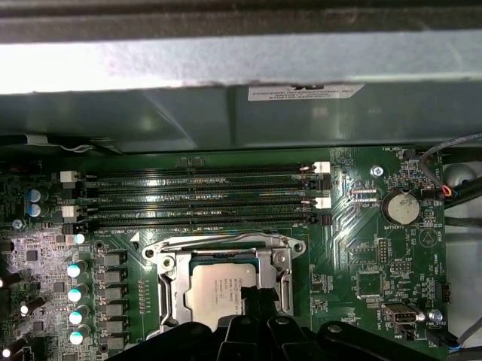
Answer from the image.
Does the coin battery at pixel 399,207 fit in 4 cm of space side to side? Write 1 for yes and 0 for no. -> 1
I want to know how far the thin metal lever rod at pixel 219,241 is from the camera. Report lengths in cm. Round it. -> 19 cm
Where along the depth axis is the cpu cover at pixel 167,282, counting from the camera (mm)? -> 183 mm
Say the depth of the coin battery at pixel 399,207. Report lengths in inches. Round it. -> 7 in
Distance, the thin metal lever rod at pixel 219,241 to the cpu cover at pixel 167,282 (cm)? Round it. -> 4 cm
